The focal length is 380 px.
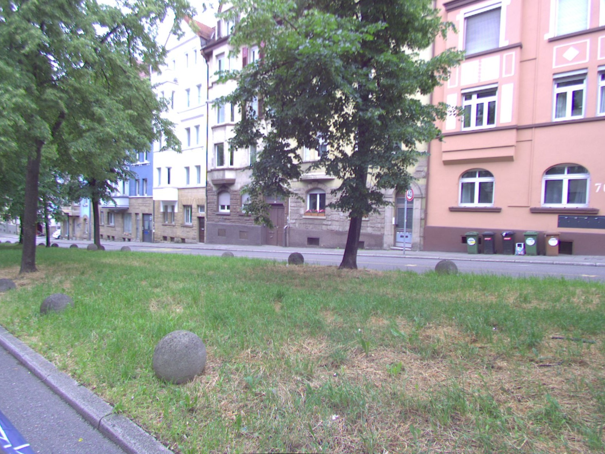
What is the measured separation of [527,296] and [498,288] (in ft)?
2.10

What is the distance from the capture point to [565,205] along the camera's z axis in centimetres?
1493

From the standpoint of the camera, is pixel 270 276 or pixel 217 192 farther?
pixel 217 192

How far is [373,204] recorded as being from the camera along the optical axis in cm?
789

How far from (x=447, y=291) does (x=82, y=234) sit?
51.4 meters

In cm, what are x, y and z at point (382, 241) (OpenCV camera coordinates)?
(415, 75, 1970)

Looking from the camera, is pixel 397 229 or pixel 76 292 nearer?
pixel 76 292

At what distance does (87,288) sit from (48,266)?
17.9 feet

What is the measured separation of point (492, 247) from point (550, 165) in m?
3.74

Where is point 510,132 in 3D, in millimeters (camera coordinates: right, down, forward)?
(8472, -3724, 15679)

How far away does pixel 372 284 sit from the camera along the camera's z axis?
7.19 metres

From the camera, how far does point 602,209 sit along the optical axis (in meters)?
14.1

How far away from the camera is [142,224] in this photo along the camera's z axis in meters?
37.2

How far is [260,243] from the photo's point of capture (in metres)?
25.8

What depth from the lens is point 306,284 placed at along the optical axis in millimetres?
7332

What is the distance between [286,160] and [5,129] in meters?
5.39

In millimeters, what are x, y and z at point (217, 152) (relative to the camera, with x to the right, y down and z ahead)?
(-6521, -5509, 28493)

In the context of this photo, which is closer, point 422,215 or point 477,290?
point 477,290

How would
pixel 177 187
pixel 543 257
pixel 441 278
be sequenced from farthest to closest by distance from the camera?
pixel 177 187, pixel 543 257, pixel 441 278

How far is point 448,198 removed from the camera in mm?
17578

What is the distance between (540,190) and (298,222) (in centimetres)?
1280

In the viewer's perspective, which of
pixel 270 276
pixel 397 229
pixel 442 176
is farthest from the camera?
pixel 397 229

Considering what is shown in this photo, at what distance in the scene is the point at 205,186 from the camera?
29.9 meters
